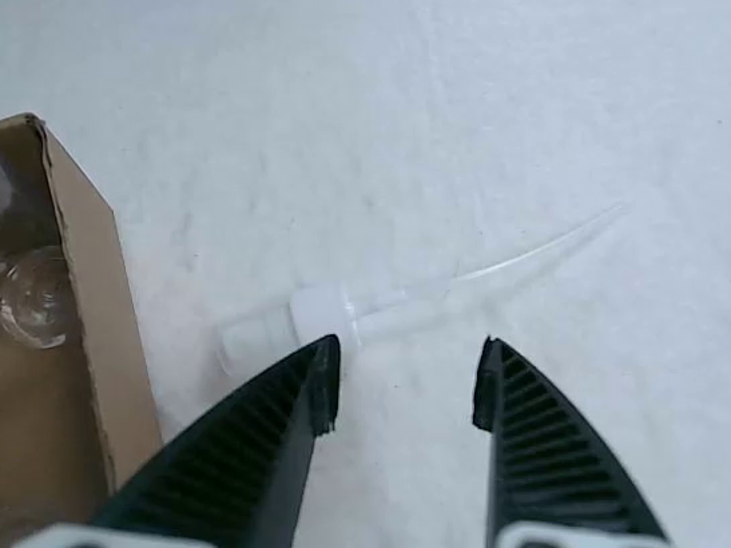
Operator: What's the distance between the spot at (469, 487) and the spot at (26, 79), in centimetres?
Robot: Approximately 25.6 centimetres
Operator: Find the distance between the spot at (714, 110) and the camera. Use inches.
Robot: Approximately 9.6 inches
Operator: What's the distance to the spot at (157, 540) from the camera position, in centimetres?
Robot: Approximately 7.8 centimetres
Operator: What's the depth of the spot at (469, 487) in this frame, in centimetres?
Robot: Approximately 18.1 centimetres
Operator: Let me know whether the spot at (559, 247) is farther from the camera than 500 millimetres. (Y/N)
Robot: N
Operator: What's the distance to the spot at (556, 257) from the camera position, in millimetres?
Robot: Approximately 216 millimetres
